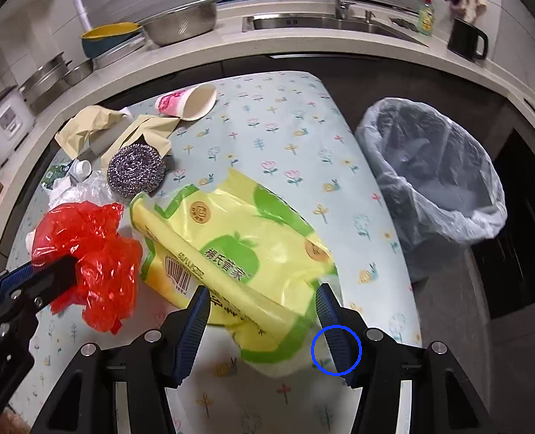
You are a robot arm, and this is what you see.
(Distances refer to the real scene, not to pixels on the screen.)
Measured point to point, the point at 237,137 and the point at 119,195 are 174 mm apart.
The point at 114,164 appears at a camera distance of 235 mm.
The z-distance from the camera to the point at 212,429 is 120 mm.
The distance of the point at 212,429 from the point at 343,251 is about 189 mm.
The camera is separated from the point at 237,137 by 294 mm.
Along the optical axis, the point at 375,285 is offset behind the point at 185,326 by 95 mm.
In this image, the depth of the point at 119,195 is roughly 256 mm.
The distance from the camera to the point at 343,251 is 194 mm.
